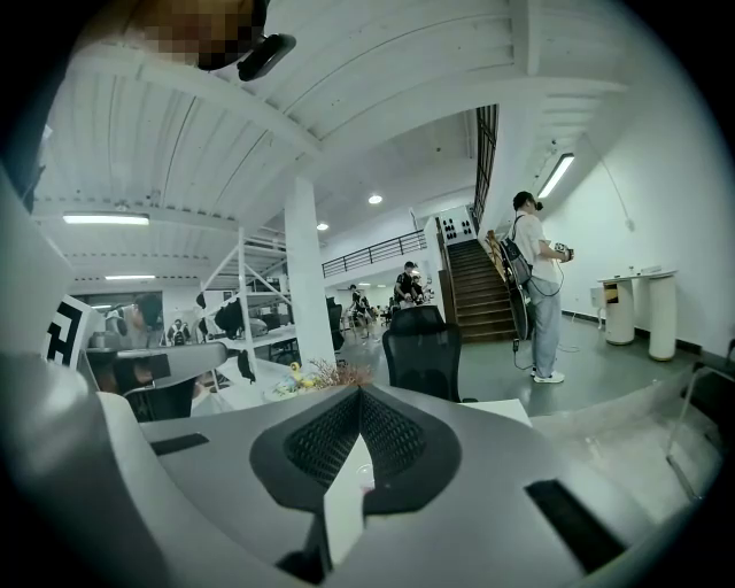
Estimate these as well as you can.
please estimate depth for the black office chair at 422,346
In m, please.
1.03
Please compute the straight-line distance between the black office chair at 422,346 and the point at 217,278. In m, please.
2.36
What's the distance from my viewpoint to the point at 221,244? In m, please.
2.60
The point at 217,258 is how far from the camera? In m, please.
3.13
Tell me the distance from the viewpoint to the point at 343,214. In m, please.
6.70
